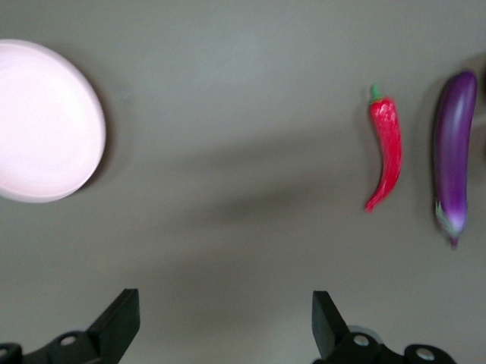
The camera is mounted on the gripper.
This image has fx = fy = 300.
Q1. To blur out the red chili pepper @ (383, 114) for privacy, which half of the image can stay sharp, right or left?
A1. left

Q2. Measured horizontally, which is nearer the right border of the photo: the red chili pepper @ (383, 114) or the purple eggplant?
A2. the purple eggplant

